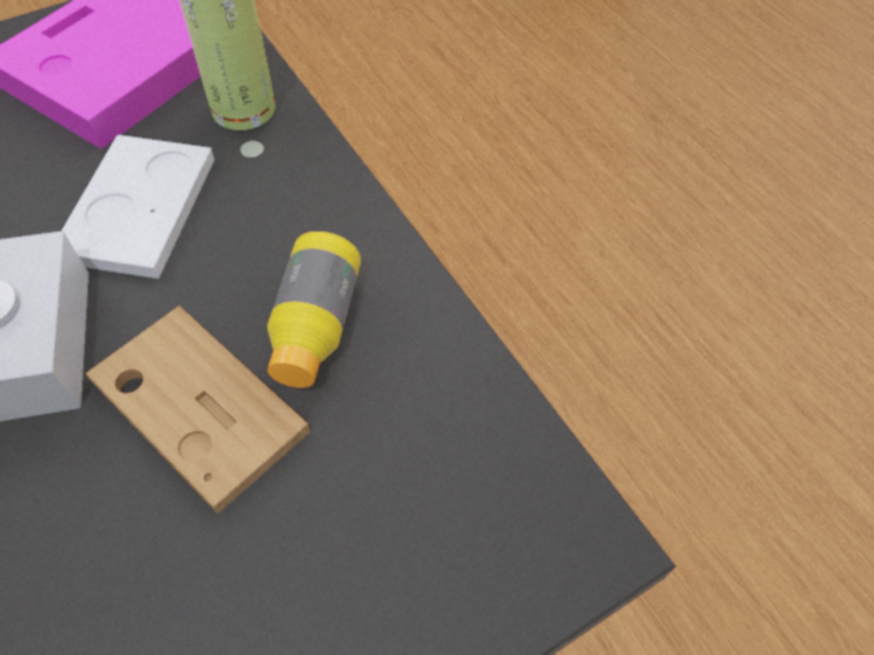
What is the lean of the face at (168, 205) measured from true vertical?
90°

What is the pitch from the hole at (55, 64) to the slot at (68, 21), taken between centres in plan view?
5.9 cm

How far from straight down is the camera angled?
34°

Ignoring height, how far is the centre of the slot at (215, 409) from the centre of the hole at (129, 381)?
6.2 cm

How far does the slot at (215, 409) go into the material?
0.6 cm

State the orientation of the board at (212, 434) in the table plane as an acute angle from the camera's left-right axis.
43°

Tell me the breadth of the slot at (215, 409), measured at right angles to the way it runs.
0.8 cm

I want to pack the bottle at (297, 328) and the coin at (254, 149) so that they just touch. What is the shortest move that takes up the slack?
12.5 cm

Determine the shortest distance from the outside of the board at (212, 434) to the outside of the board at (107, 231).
4.0 cm

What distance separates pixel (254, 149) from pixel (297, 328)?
21.5 cm

